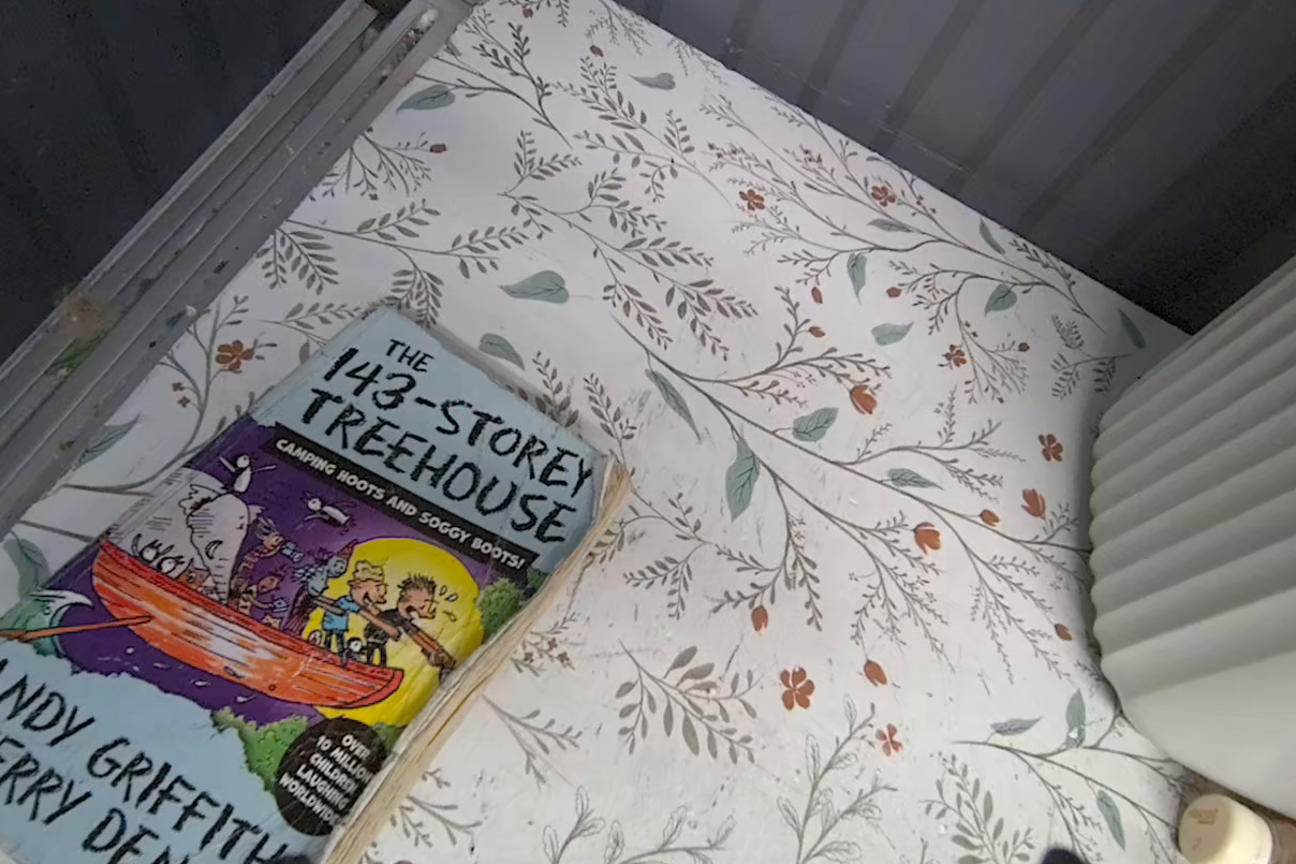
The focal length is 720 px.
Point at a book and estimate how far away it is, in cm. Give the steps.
Position in the image: (200, 716)
Endpoints: (154, 490), (409, 788)
Size in the image = sqrt((409 - 154)^2 + (788 - 490)^2) = 392 px
Physical size: about 13.0 cm
Distance = focal length * physical size / size in the image = 720 * 13.0 / 392 = 23.9 cm
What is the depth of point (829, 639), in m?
0.320
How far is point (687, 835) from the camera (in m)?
0.271
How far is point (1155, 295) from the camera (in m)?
0.506
